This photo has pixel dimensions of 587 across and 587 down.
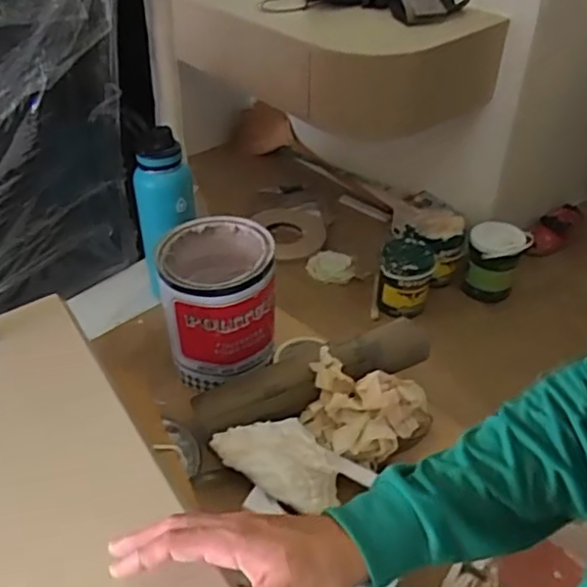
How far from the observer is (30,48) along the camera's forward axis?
2.643 feet

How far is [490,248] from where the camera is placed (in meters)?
2.31

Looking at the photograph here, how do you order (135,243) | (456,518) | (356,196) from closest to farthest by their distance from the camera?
(456,518)
(135,243)
(356,196)

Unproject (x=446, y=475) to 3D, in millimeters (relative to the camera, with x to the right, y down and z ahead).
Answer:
(106, 129, 469)

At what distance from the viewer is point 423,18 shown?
215.2 centimetres

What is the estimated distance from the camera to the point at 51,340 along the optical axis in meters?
0.70

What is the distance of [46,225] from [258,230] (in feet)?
1.11

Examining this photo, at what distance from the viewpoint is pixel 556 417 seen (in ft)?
1.61

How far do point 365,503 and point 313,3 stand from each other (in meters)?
2.13

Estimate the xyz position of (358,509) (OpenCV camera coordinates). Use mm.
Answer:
(45, 154, 467)

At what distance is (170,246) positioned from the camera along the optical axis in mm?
886

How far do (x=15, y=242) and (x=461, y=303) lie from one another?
5.833 ft

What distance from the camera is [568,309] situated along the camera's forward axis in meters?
2.43

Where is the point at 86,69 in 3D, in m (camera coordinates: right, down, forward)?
(-0.293, -0.317, 0.889)

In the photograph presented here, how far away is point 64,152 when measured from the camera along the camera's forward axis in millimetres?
922

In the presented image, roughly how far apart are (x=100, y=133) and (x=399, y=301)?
4.691 feet

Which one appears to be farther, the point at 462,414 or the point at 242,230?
the point at 462,414

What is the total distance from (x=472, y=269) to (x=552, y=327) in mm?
343

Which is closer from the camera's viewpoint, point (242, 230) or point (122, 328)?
point (242, 230)

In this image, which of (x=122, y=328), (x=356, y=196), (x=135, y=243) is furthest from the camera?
(x=356, y=196)

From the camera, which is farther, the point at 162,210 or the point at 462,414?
the point at 462,414

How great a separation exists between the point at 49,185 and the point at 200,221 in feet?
0.77

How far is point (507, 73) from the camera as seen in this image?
228.8 centimetres
